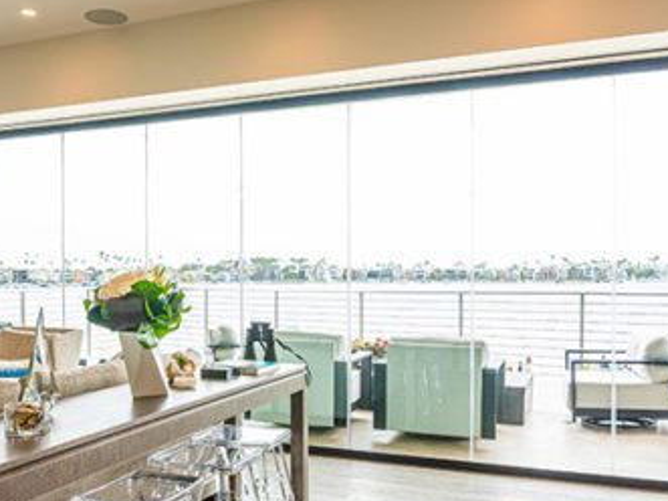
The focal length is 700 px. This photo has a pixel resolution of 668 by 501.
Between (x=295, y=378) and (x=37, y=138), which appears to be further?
(x=37, y=138)

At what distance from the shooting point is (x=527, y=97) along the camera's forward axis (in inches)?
199

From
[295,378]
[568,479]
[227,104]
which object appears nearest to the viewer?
[295,378]

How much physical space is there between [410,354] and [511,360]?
0.91 metres

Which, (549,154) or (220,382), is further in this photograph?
(549,154)

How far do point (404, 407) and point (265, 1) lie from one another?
3.15 metres

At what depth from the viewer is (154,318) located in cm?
284

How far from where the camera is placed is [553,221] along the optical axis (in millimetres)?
5073

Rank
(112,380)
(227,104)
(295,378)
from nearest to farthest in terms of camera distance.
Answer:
1. (112,380)
2. (295,378)
3. (227,104)

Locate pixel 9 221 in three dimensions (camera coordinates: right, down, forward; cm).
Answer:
(-320, -28, 659)

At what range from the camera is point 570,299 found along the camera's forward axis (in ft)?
17.8

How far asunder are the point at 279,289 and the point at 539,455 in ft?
7.78

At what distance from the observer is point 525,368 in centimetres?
574

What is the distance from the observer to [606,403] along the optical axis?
218 inches

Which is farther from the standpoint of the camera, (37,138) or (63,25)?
(37,138)

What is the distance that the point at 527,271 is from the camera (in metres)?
5.18

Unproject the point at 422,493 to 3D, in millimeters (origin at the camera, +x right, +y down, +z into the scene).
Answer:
(546, 1544, 4387)

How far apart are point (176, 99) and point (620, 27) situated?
313cm

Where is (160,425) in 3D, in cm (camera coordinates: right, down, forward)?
(-67, 67, 258)

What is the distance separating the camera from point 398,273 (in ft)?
18.1

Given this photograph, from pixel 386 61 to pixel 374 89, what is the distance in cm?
66

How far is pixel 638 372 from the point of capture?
550 centimetres

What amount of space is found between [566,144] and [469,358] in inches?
65.1
